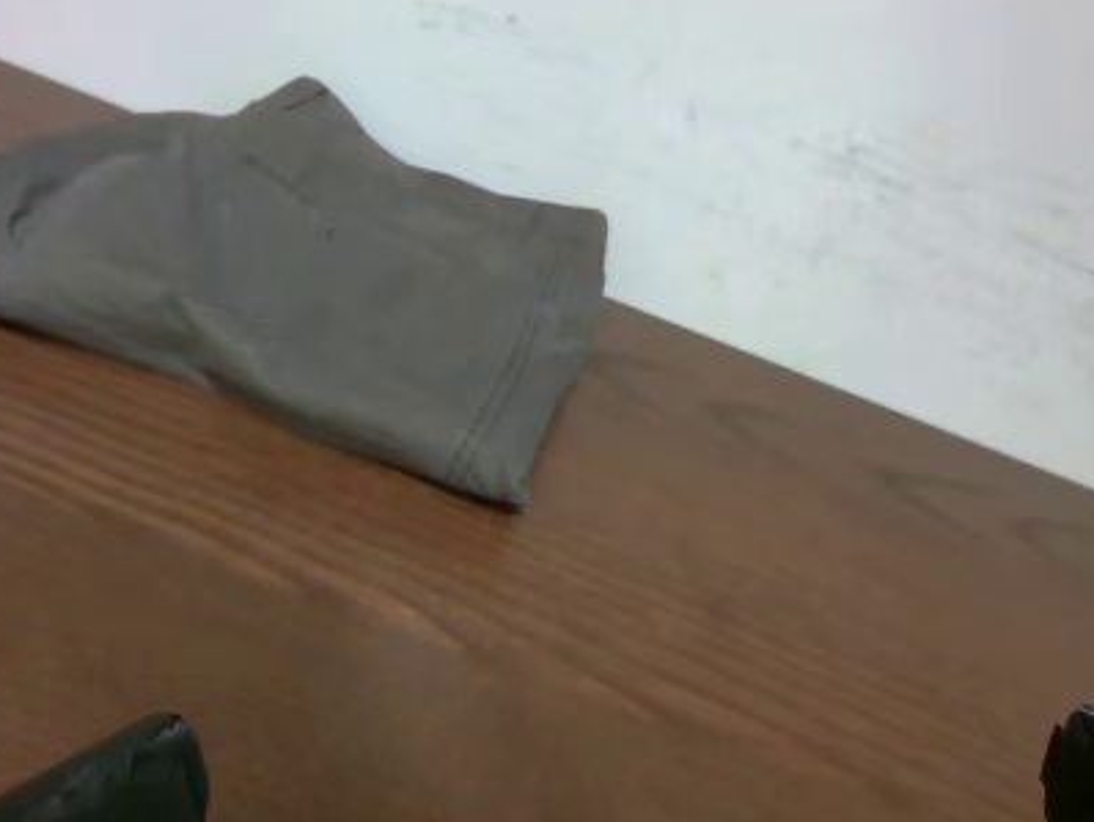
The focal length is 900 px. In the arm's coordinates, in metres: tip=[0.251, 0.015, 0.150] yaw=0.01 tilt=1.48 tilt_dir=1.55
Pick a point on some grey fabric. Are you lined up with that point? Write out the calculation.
Grey fabric: pixel (226, 248)
Where the gripper would land, going straight down: below the image
Offset right in the image ≈ -0.151 m
Offset up in the image ≈ 0.335 m
Image right, in the arm's axes = (cos(yaw), sin(yaw)) = (cos(0.01), sin(0.01)) = (1.000, 0.010)
Image up, in the arm's axes = (-sin(yaw), cos(yaw)) = (-0.010, 1.000)
Move = offset right × image right + offset up × image up = -0.151 × (1.000, 0.010) + 0.335 × (-0.010, 1.000) = (-0.154, 0.333) m
Goal = tip + move = (0.251, 0.015) + (-0.154, 0.333) = (0.097, 0.348) m
Length of the move = √((-0.154)² + 0.333²) = 0.367 m
Lined up (within 0.02 m)? 0.367 ≥ 0.02, so no
